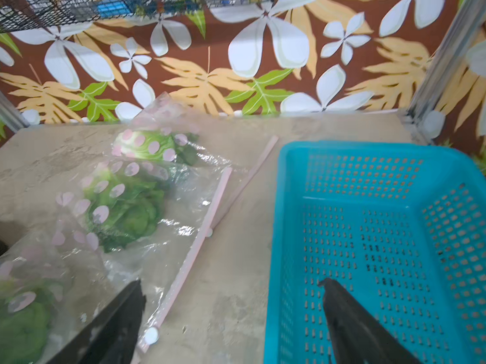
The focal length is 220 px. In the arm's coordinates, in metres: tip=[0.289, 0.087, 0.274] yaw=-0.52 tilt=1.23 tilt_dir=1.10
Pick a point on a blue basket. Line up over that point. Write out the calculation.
Blue basket: pixel (392, 219)
Where the gripper would land: (259, 359)
Error right in the picture: about 0.239 m
Error up in the picture: about 0.169 m
Picture right, in the arm's axes = (cos(yaw), sin(yaw)) = (cos(-0.52), sin(-0.52)) = (0.868, -0.497)
Picture up, in the arm's axes = (-sin(yaw), cos(yaw)) = (0.497, 0.868)
Move = error right * picture right + error up * picture up = 0.239 * (0.868, -0.497) + 0.169 * (0.497, 0.868) = (0.291, 0.028) m
Goal = tip + move = (0.289, 0.087) + (0.291, 0.028) = (0.580, 0.115) m
Length of the move = sqrt(0.291^2 + 0.028^2) = 0.292 m
Lined up before moving (within 0.02 m)? 0.292 >= 0.02, so no
